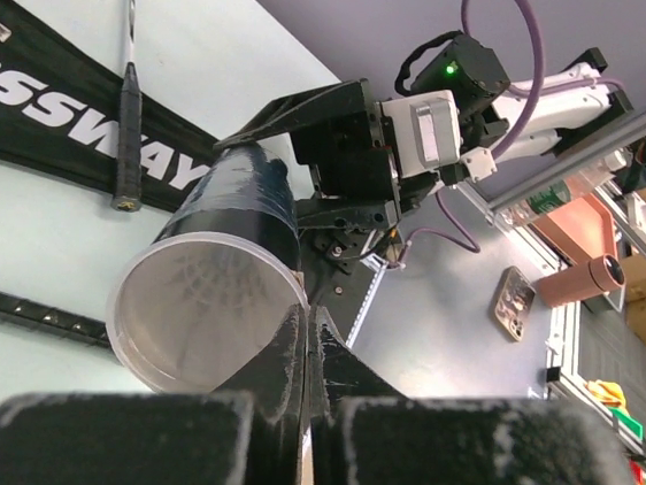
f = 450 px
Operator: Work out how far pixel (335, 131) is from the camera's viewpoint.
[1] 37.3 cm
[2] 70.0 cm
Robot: 1
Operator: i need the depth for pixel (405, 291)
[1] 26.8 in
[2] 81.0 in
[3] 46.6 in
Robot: 1
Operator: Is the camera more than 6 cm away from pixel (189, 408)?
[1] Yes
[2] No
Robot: 2
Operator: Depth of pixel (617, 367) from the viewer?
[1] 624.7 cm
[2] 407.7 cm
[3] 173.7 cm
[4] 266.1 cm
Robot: 4
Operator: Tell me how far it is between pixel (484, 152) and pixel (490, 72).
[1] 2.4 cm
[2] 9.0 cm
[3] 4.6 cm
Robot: 2
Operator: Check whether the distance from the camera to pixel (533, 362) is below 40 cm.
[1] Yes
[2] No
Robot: 2
